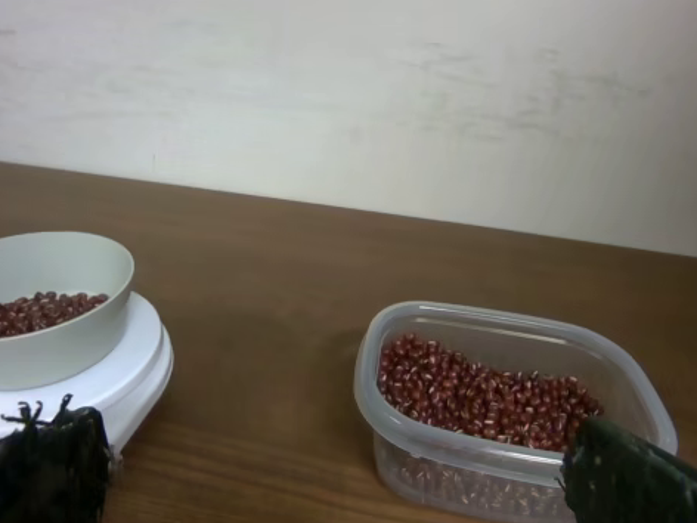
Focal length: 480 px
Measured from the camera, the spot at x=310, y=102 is 57.7cm away.
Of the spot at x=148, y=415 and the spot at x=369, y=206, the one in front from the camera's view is the spot at x=148, y=415.
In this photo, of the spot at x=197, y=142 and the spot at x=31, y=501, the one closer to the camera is the spot at x=31, y=501.
